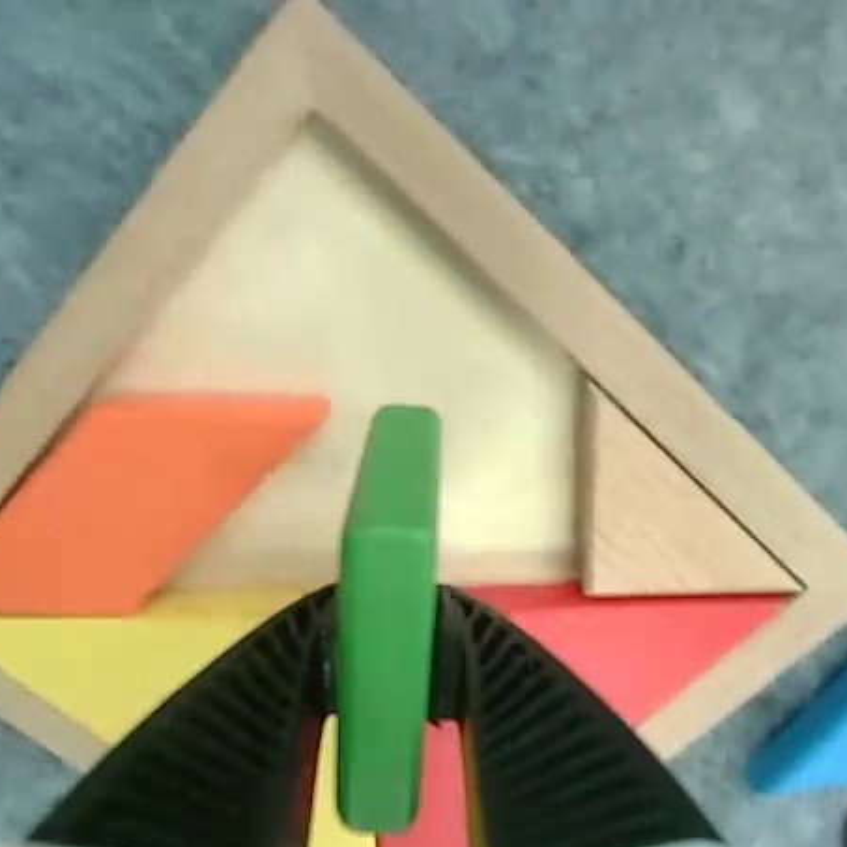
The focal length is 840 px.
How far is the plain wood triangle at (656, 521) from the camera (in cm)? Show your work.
Actual size ≈ 2.5 cm
Edge pixels: (586, 594), (696, 481)
Size in pixels = sqrt((696 - 586)^2 + (594 - 481)^2) = 158 px
Distance from the camera = focal length * actual size / size in pixels = 840 * 2.5 / 158 = 13.3 cm
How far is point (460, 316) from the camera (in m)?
0.126
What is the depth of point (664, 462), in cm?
12.7
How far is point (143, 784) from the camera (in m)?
0.085
